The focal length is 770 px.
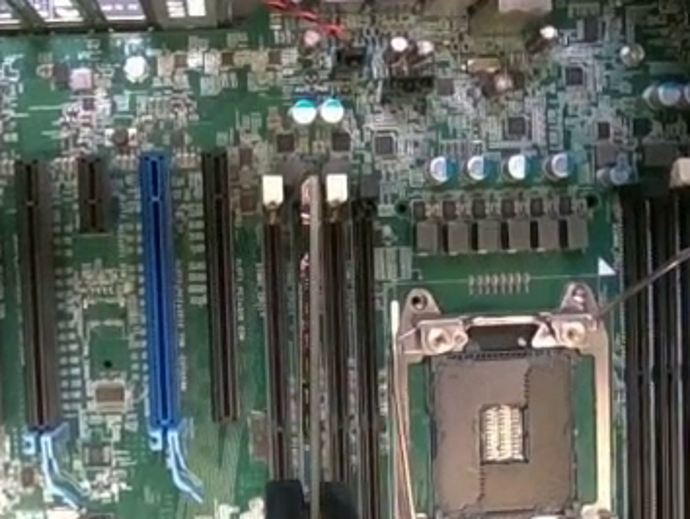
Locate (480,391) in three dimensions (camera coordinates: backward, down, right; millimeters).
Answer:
(-270, 45, 46)

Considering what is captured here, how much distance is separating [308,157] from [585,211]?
9.8cm

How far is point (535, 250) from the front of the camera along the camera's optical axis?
10.77 inches

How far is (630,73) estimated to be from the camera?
279 mm

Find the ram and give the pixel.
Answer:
(314, 342)

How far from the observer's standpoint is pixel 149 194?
0.800 ft

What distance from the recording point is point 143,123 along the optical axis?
10.00 inches

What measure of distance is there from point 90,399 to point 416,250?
12.2cm

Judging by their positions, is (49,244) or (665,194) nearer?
(49,244)

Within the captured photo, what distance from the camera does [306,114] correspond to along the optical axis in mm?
253

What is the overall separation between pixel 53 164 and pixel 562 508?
21.1 cm

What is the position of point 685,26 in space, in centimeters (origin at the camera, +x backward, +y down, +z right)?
(-28.2, -8.1, 11.7)

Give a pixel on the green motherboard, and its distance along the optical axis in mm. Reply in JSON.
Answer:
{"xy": [96, 322], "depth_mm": 253}

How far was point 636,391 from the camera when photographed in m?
0.28

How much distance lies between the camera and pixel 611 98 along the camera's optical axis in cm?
27.8

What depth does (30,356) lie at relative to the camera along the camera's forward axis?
24.0cm

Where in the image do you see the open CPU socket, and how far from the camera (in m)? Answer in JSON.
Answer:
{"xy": [494, 418], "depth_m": 0.272}

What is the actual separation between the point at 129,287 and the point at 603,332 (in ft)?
0.54

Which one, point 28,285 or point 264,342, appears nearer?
point 28,285

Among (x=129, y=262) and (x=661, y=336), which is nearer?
(x=129, y=262)
